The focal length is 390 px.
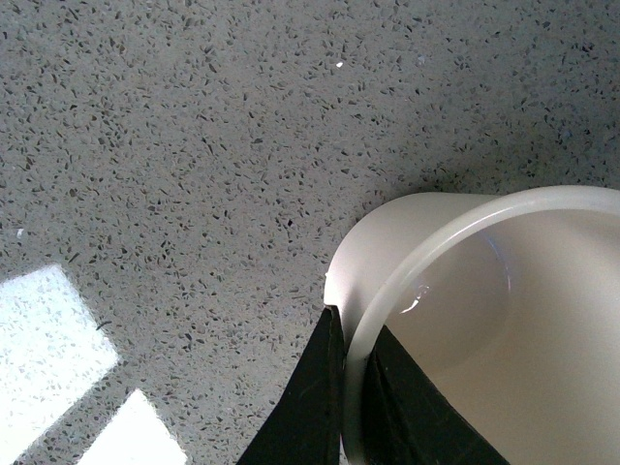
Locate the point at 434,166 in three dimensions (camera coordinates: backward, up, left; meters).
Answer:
(-0.162, 0.030, -0.052)

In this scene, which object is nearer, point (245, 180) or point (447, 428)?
point (447, 428)

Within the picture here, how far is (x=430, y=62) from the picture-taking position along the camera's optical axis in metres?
0.157

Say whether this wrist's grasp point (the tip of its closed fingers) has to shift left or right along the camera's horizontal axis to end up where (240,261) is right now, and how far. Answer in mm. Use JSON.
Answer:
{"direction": "left", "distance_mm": 38}

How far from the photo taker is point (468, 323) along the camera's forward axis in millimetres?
168

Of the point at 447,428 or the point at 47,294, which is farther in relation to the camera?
the point at 47,294

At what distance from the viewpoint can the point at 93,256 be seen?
16.0 centimetres

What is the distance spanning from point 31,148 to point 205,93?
0.244ft

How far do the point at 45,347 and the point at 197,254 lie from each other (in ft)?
0.257

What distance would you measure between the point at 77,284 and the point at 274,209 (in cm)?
8.9

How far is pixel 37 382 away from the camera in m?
0.167

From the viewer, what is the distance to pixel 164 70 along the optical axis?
0.502 ft

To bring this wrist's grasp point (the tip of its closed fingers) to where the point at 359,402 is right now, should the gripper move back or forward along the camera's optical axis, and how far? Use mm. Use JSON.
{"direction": "back", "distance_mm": 23}

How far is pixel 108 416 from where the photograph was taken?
16.9 cm

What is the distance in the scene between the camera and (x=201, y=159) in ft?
0.515

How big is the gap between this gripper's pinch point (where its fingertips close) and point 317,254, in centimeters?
6.4

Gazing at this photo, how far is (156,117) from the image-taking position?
0.155 m

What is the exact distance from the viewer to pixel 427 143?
0.160m

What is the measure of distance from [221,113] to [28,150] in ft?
0.261

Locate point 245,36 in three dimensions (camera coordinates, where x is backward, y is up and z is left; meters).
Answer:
(-0.153, 0.080, 0.025)

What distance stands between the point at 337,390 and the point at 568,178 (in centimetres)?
15.2

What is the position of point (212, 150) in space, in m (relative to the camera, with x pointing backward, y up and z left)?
(-0.157, 0.036, 0.039)

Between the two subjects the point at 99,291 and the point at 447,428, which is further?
the point at 99,291

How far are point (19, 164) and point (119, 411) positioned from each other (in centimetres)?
11.3

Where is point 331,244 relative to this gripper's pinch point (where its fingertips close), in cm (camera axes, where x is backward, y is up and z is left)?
(-6.2, 1.9, -0.1)
